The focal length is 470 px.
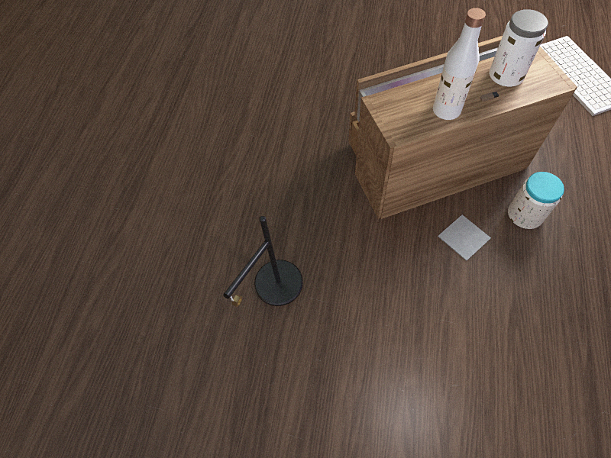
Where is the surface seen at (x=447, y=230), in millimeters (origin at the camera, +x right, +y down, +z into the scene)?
(360, 3, 1179)

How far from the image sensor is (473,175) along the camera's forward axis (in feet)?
3.891

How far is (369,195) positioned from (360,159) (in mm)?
99

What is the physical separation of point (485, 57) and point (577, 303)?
623 mm

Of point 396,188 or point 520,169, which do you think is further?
point 520,169

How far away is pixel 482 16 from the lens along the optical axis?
79.4 cm

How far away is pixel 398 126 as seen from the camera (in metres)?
0.983

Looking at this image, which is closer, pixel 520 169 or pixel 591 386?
pixel 591 386

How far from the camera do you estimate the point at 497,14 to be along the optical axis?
1.567 meters

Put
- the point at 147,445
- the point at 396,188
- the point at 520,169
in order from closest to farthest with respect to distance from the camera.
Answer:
the point at 147,445 < the point at 396,188 < the point at 520,169

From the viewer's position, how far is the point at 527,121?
1054 millimetres

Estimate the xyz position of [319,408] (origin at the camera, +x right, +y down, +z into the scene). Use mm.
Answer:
(30, 380, 992)

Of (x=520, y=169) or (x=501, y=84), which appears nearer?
(x=501, y=84)

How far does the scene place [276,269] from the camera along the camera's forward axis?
105.1cm

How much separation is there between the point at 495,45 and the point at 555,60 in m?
0.435

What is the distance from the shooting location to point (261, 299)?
3.639ft

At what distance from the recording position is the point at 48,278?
116.9cm

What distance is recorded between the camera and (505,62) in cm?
97.0

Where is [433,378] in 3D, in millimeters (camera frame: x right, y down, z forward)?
(277, 325, 1009)

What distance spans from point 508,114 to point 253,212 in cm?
65.0

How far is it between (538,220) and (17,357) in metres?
1.270

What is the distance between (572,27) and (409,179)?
36.91 inches

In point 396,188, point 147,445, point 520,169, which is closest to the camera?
point 147,445
